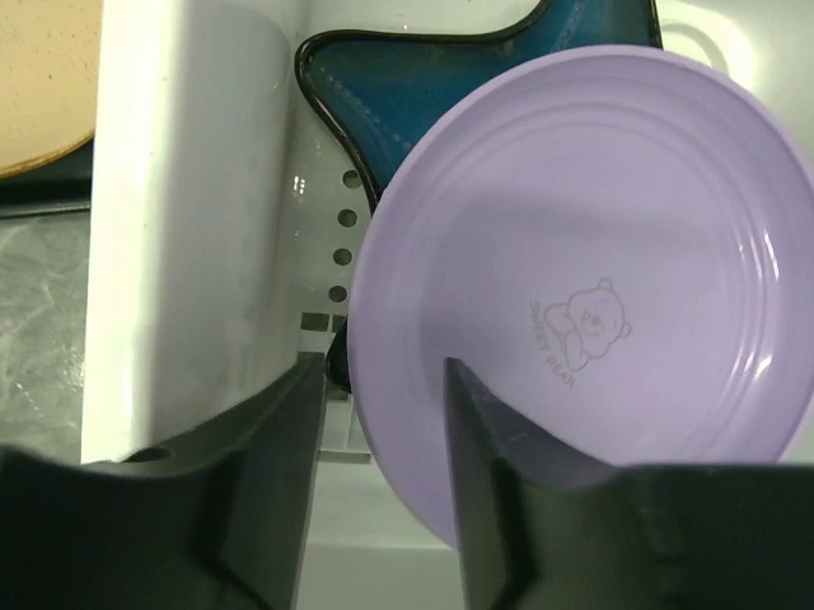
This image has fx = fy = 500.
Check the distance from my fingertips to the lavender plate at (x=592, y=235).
roughly 10.5 cm
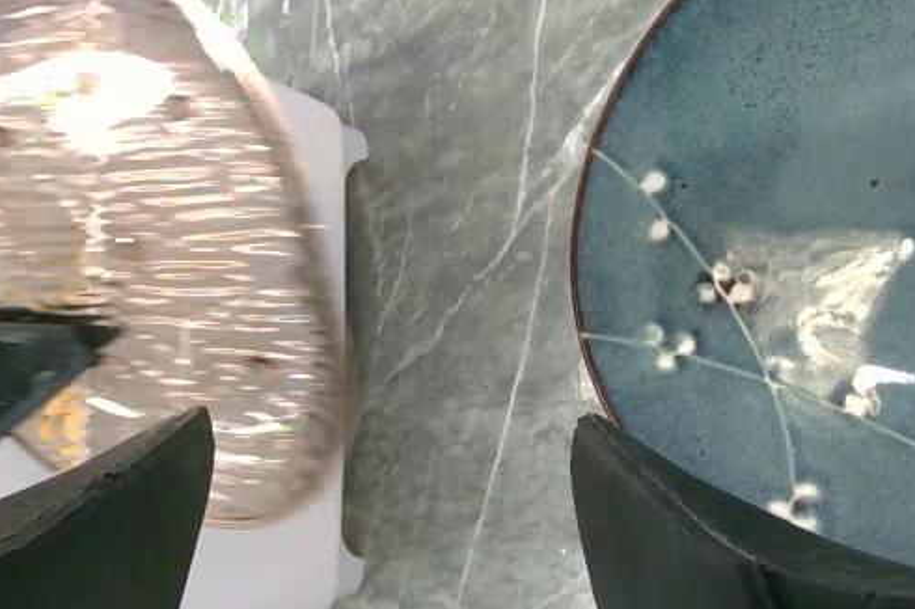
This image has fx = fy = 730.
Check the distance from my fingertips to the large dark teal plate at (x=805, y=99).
roughly 17.6 cm
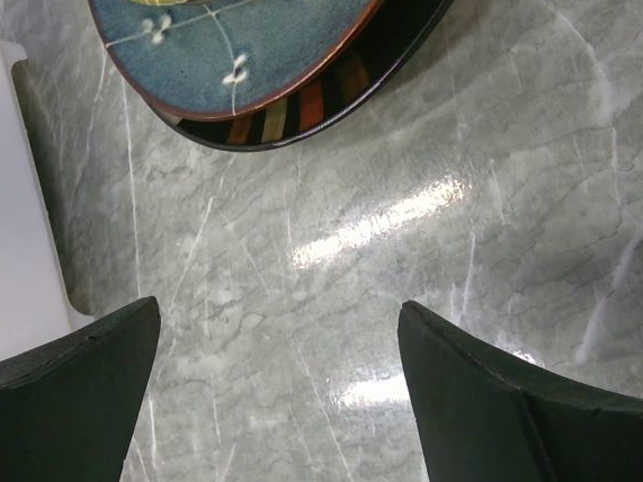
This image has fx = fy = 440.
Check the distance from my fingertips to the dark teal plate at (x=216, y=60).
roughly 11.9 cm
